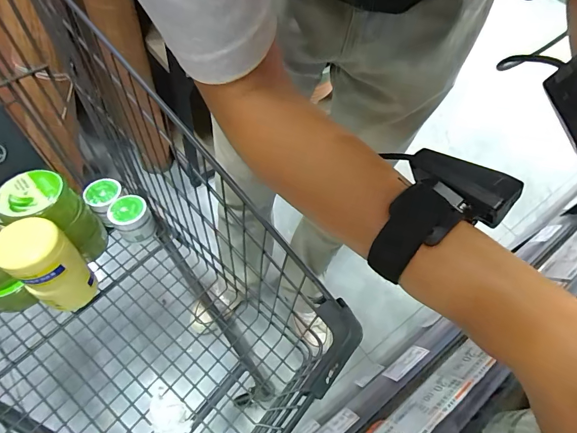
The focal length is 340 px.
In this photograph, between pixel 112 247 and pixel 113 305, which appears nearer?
pixel 113 305

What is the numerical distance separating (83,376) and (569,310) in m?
0.588

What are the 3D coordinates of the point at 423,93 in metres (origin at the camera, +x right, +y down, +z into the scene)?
(0.180, -0.164, 0.466)

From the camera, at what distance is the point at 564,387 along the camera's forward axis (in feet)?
0.533

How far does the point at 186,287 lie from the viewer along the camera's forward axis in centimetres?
60.1

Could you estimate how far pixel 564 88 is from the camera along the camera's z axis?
0.727ft

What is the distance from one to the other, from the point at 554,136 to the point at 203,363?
1.251m

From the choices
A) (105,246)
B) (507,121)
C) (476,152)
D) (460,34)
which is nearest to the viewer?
(460,34)

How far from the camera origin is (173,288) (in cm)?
59.7

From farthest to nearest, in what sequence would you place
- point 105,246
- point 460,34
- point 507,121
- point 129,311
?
point 507,121 > point 105,246 > point 129,311 > point 460,34

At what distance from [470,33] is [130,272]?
63.7 cm

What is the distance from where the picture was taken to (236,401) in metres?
0.490

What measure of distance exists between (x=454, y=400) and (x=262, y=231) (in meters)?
0.540

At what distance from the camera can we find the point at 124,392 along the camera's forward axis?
0.493 m

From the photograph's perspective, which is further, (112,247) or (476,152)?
(476,152)

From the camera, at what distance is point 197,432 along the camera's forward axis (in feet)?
1.526

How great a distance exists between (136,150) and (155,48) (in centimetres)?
33.4

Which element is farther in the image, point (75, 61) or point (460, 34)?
point (75, 61)

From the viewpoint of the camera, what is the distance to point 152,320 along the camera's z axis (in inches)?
22.13

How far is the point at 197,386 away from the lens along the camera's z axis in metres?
0.502

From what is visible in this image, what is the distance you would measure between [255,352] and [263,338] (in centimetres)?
2.5

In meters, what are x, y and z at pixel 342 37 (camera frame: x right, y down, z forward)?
(0.066, -0.218, 0.430)

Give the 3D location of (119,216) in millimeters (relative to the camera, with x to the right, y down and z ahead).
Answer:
(-297, 1, 610)
